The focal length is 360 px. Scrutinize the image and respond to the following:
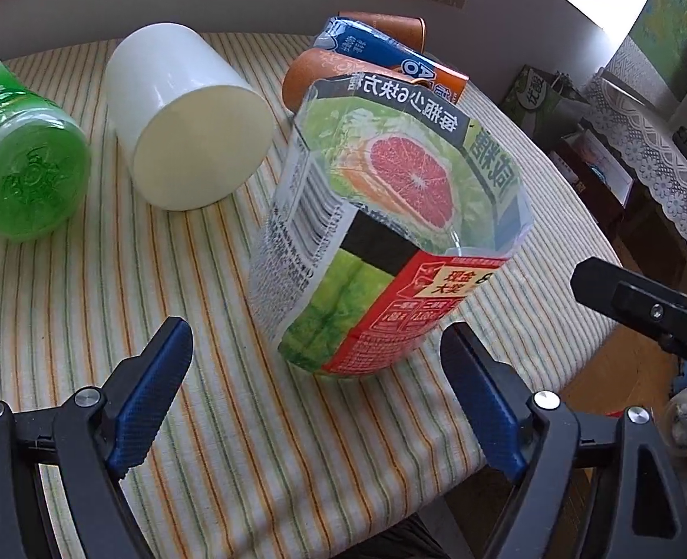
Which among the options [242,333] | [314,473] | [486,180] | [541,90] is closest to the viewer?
[486,180]

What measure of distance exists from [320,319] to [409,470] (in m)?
0.086

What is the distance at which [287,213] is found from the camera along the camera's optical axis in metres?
0.101

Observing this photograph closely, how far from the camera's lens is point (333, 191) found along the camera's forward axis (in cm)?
8.0

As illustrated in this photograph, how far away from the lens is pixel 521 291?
0.227 metres

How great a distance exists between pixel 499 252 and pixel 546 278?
0.186 meters

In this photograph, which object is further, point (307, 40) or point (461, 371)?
point (307, 40)

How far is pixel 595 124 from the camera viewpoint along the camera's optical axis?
0.816 metres

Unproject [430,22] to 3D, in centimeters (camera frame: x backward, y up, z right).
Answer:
(-43.2, 37.6, 14.1)

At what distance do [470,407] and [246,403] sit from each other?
0.292 ft

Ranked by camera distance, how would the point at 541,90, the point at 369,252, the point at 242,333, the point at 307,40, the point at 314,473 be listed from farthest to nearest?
the point at 541,90, the point at 307,40, the point at 242,333, the point at 314,473, the point at 369,252

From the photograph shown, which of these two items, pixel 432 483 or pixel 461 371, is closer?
pixel 461 371

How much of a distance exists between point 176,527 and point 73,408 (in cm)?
7.5

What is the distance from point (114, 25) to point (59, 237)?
0.282 metres

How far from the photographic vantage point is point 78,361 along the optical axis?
0.392 feet

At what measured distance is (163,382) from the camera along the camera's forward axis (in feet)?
0.285

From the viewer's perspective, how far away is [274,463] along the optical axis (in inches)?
5.11

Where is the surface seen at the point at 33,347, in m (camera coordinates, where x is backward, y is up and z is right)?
(-0.112, -0.036, -0.131)

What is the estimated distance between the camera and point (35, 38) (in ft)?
0.673

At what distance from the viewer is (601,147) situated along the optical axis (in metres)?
0.717

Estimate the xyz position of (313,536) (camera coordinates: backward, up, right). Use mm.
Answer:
(-118, -103, -9)

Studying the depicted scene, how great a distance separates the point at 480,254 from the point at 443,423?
0.344 ft

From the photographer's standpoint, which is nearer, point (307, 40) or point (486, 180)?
point (486, 180)
